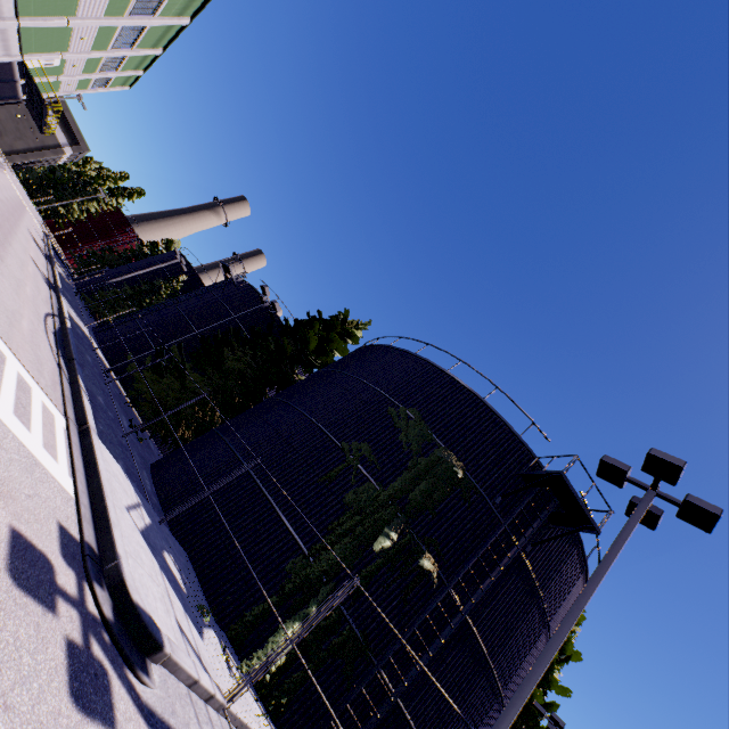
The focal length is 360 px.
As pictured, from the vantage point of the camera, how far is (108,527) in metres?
5.80

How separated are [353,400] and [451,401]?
4.19 metres

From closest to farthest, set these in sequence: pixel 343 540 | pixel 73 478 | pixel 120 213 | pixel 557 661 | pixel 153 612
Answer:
1. pixel 153 612
2. pixel 73 478
3. pixel 343 540
4. pixel 557 661
5. pixel 120 213

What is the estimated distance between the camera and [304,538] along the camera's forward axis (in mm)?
11539

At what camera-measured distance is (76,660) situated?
11.8 ft

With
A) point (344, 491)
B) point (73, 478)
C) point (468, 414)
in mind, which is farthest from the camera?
point (468, 414)

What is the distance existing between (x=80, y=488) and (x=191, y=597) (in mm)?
4106

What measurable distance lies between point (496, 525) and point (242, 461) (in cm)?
962

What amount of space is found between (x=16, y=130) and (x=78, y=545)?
77.7 meters

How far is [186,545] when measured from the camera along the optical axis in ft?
37.1

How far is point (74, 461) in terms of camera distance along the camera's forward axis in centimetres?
669

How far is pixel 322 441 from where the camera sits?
14086 millimetres

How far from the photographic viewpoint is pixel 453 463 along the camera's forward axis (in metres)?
13.3

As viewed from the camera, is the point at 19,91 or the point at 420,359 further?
the point at 19,91

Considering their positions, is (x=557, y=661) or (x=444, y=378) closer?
(x=444, y=378)

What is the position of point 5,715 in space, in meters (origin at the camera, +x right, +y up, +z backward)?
(-2.46, -2.40, -2.49)

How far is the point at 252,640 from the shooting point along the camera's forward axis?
32.4 ft

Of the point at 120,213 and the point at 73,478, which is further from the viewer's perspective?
the point at 120,213

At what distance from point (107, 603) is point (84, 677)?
1307 millimetres

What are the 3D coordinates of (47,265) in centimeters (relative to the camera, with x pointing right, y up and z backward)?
(-2064, 641, -2372)

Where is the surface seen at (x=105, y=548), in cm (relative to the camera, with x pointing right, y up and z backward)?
(-390, -277, -549)

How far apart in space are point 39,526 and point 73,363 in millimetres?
8774

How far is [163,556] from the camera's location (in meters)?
8.05
